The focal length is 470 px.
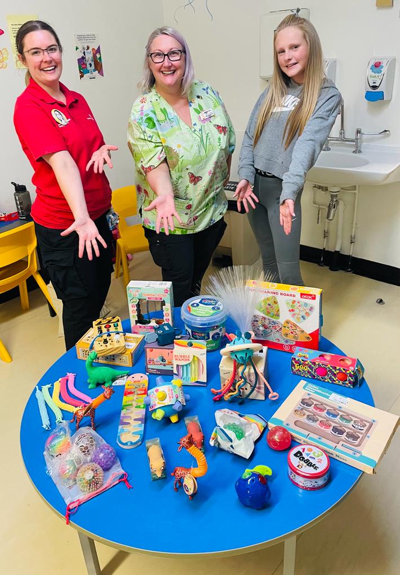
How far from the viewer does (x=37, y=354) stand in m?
2.34

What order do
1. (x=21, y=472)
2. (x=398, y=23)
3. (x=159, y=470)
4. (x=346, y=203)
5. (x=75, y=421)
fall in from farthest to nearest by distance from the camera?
(x=346, y=203)
(x=398, y=23)
(x=21, y=472)
(x=75, y=421)
(x=159, y=470)

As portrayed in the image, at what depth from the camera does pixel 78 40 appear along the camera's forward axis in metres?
2.88

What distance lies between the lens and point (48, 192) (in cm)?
166

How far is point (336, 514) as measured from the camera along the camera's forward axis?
4.76 ft

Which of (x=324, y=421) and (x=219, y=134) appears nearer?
(x=324, y=421)

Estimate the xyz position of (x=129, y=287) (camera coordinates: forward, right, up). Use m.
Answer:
(1.46, -0.22, 0.00)

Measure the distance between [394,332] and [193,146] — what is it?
1.39 m

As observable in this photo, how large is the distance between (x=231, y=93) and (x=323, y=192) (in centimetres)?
94

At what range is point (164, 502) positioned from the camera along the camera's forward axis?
3.27ft

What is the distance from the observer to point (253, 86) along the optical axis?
2.99m

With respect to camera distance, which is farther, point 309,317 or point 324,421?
point 309,317

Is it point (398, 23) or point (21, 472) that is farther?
point (398, 23)

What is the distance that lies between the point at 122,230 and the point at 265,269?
1.02m

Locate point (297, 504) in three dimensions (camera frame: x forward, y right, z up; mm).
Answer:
(973, 204, -454)

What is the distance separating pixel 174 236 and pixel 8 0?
70.0 inches

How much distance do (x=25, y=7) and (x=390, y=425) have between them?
2789mm

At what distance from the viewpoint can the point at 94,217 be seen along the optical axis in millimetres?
1771

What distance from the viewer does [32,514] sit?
59.7 inches

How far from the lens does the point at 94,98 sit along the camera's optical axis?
10.0 ft

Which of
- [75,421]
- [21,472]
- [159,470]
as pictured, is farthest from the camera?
[21,472]

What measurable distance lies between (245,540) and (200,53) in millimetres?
3111

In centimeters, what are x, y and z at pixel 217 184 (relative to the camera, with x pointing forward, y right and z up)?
(184, 7, 41)
